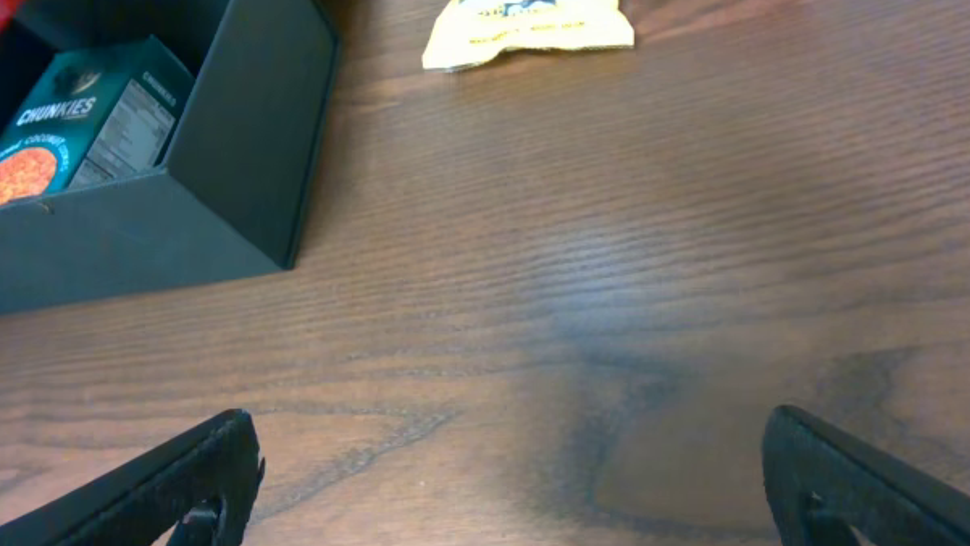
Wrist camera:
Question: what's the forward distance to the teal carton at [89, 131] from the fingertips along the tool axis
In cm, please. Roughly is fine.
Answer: Approximately 21 cm.

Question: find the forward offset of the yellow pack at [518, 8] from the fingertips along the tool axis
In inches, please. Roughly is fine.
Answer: Approximately 9 in.

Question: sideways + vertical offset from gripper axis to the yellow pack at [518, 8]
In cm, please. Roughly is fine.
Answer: Move 1 cm to the right and 8 cm up.

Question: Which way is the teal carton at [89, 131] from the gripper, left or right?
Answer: From what I can see, left.

